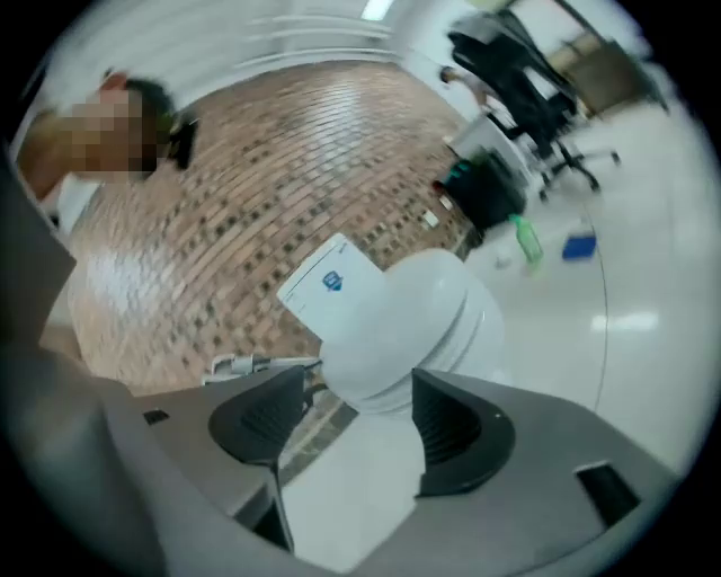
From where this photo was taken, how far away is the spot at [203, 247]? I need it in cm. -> 65.1
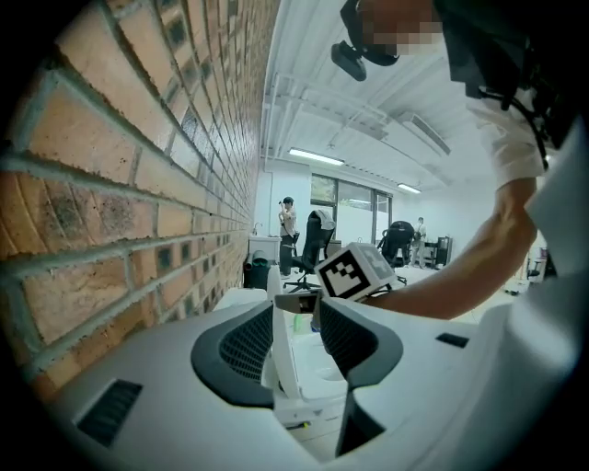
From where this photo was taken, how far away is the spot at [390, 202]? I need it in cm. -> 457.4
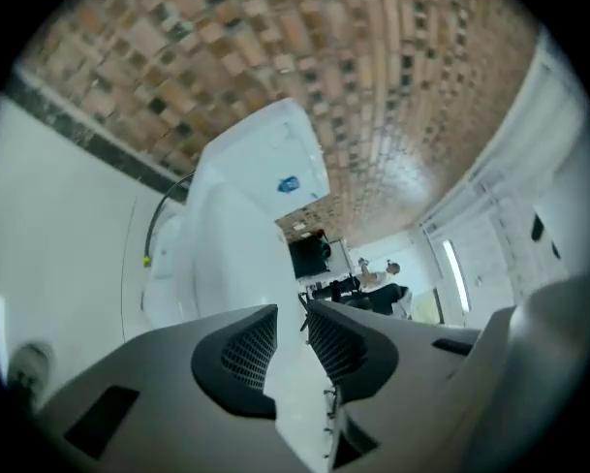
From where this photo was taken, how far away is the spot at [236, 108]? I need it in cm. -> 33.5
